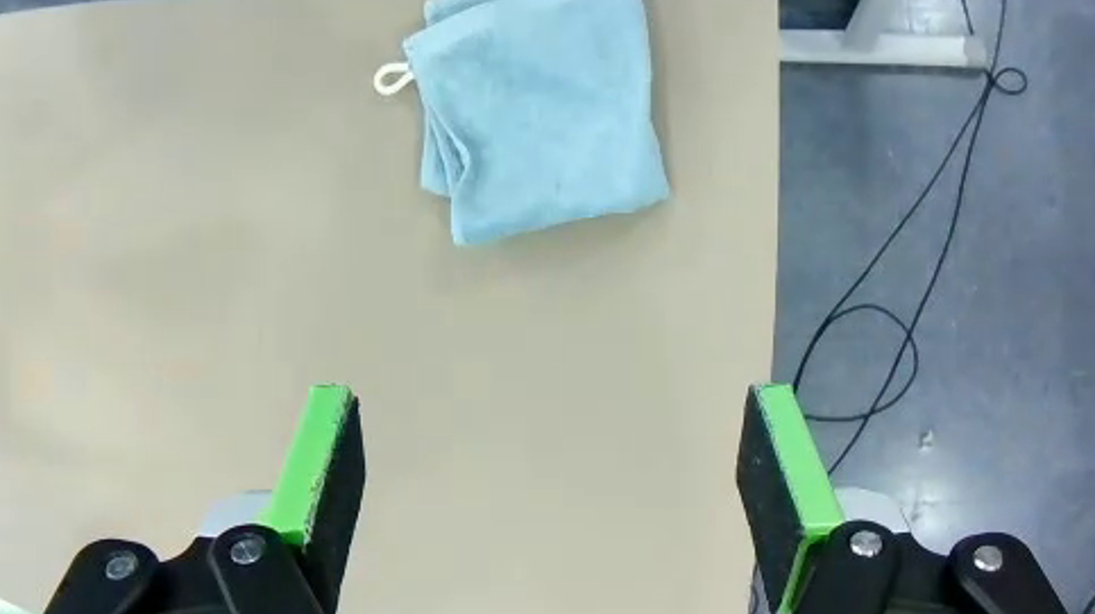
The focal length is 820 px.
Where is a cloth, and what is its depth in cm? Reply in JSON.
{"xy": [529, 57], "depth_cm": 57.7}
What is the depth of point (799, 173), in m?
1.413
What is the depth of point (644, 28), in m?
0.566
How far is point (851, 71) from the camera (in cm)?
141.9
